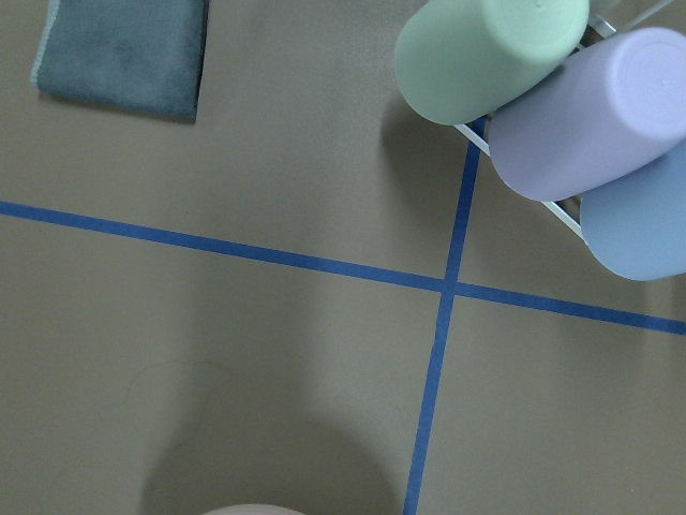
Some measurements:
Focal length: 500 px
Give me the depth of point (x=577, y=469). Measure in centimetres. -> 37.5 centimetres.
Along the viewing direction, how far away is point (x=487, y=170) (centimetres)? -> 38.0 centimetres.
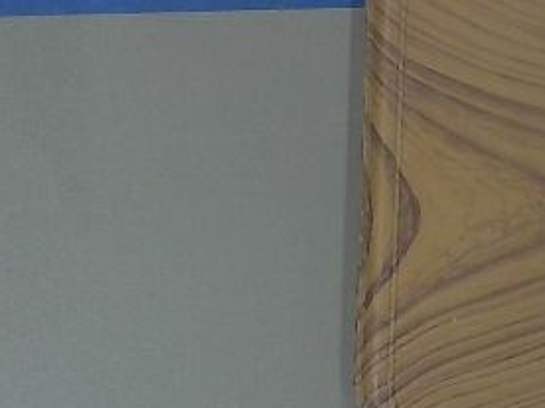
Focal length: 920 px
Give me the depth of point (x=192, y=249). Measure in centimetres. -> 37.0 centimetres.
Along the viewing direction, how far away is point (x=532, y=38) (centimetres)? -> 34.2 centimetres.
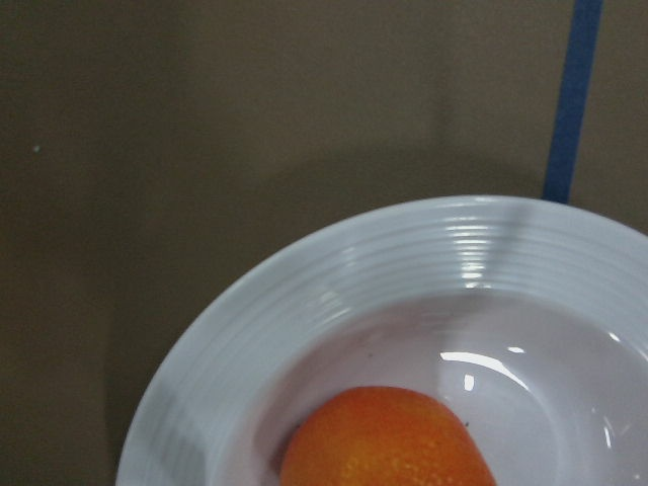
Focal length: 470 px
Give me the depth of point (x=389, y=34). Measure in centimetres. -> 15.9 centimetres.
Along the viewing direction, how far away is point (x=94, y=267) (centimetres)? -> 16.6 centimetres.
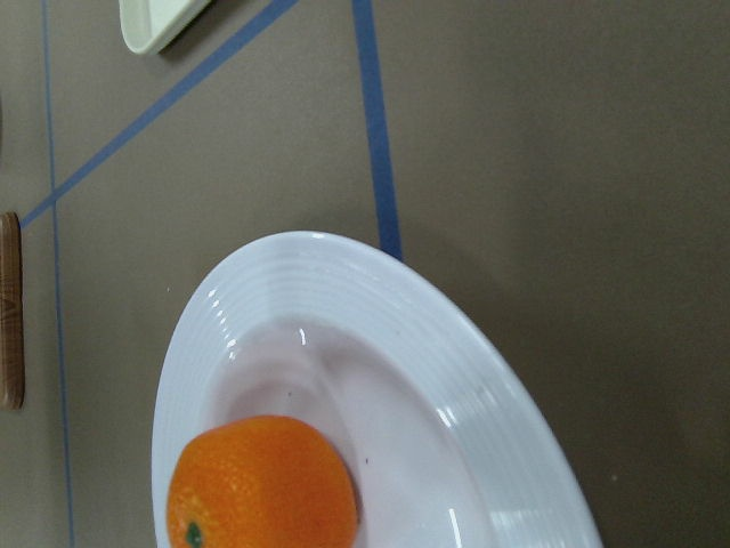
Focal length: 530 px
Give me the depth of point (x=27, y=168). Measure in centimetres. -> 54.6 centimetres.
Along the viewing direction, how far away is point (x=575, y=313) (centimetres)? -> 15.2 centimetres.
